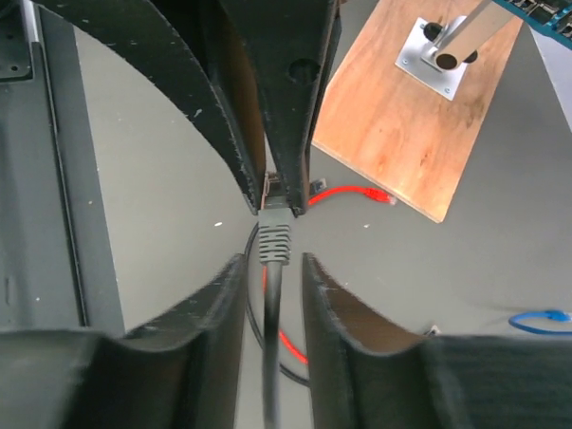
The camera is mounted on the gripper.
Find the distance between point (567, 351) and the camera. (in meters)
0.034 m

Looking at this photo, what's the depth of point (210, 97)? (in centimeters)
10.3 cm

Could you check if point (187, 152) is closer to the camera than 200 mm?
No

